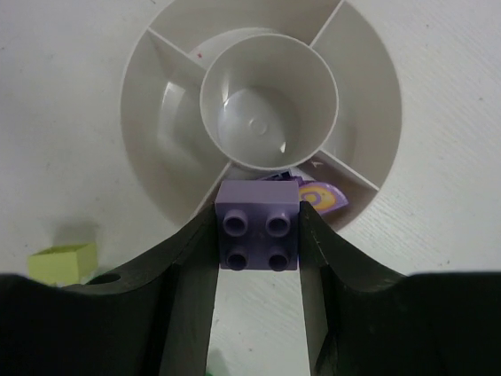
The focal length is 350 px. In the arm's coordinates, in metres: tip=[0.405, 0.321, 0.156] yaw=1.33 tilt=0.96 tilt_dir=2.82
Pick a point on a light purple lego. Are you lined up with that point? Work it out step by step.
Light purple lego: pixel (257, 212)
Spot straight below the gripper: (259, 211)
Error right in the picture: about -0.002 m
Error up in the picture: about 0.000 m
Picture right, in the arm's axes = (cos(yaw), sin(yaw)) = (cos(1.33), sin(1.33)) = (0.238, 0.971)
Picture up, in the arm's axes = (-sin(yaw), cos(yaw)) = (-0.971, 0.238)
Move = error right * picture right + error up * picture up = -0.002 * (0.238, 0.971) + 0.000 * (-0.971, 0.238) = (0.000, -0.002) m
Goal = tip + move = (0.405, 0.321) + (0.000, -0.002) = (0.405, 0.319) m
Distance to move = sqrt(0.000^2 + (-0.002)^2) = 0.002 m
Lined up (within 0.02 m)? 0.002 < 0.02, so yes
